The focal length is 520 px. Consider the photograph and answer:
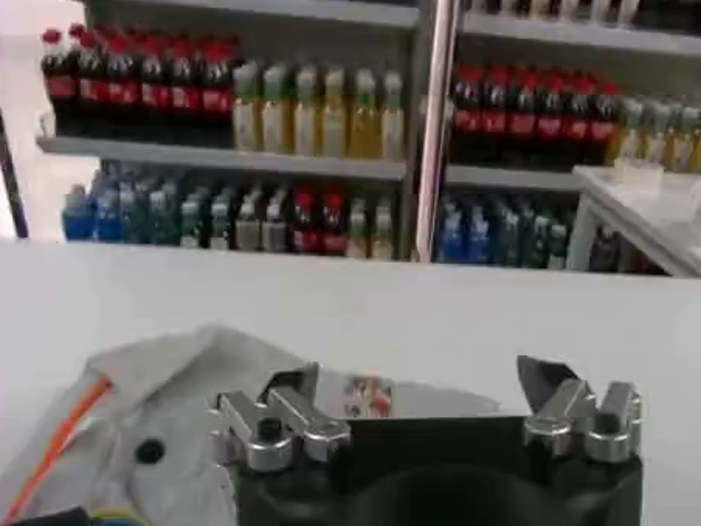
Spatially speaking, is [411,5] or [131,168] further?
[131,168]

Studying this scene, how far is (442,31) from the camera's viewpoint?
3.406ft

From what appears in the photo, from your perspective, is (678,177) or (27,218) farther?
(27,218)

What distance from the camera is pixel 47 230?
2.122 metres

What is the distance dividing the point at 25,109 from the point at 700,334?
2.166 meters

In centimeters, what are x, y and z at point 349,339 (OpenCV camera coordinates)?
(0.1, 6.6, 44.7)

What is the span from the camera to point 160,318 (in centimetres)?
46.6

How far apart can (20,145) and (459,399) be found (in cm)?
212.3

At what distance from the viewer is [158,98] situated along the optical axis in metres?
1.274

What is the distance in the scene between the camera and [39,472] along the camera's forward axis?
0.295 meters

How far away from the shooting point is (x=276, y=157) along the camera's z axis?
1.286 m

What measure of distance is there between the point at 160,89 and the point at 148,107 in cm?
5.6

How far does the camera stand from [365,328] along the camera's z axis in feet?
1.520

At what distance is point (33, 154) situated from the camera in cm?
199.8

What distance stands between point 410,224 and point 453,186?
30.0 cm

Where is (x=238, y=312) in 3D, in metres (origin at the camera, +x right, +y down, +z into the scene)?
(-0.100, 0.045, 0.479)

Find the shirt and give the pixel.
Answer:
[185,397]
